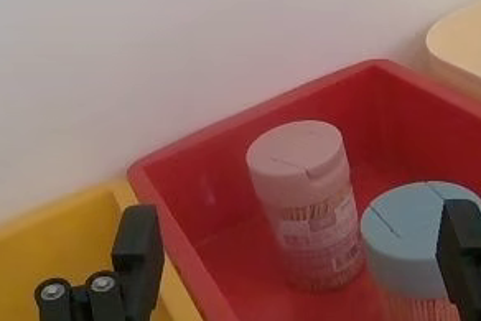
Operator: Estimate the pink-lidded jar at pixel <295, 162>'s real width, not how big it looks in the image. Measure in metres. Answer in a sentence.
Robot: The real-world width of the pink-lidded jar at pixel <295, 162> is close to 0.048 m.
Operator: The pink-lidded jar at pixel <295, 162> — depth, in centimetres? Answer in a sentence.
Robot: The pink-lidded jar at pixel <295, 162> appears at a camera distance of 33.5 cm.
